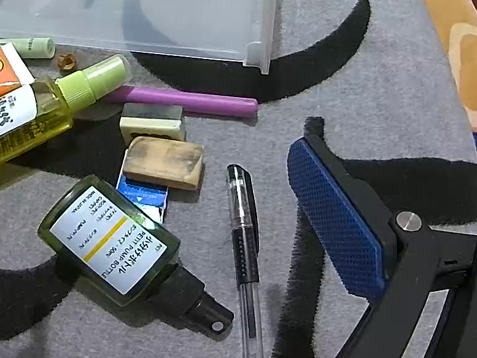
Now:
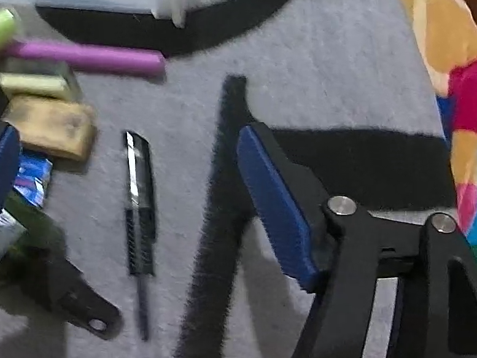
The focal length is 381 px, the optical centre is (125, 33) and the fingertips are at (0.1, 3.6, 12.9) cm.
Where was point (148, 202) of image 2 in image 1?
[253, 224]
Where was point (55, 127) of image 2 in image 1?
[174, 163]
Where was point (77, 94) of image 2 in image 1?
[184, 133]
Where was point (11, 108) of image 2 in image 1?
[131, 146]
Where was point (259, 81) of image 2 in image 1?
[333, 123]
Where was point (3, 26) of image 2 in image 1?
[116, 74]
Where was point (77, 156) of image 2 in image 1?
[194, 187]
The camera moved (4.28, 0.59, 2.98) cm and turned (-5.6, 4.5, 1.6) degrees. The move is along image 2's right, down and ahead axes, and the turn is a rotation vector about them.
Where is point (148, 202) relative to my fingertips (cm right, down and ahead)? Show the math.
Match in image 1: (253, 224)
Lens distortion: too large to triangulate
Depth by eye ≈ 14.8 cm
Right of the camera ≈ 1.0 cm
Down from the camera ≈ 7.1 cm
From the fingertips = (right, down, depth) - fingertips = (1.0, 7.1, 14.8) - (0.1, 3.6, 12.9) = (0.9, 3.5, 1.9) cm
Would closing now pinch that exact spot? no
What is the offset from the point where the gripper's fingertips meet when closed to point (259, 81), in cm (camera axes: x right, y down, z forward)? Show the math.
Match in image 1: (333, 123)
Lens distortion: too large to triangulate
Depth by eye ≈ 18.5 cm
Right of the camera ≈ 6.8 cm
Down from the camera ≈ 2.5 cm
From the fingertips = (right, down, depth) - fingertips = (6.8, 2.5, 18.5) - (0.1, 3.6, 12.9) = (6.7, -1.1, 5.6) cm
Would closing now pinch that exact spot? no
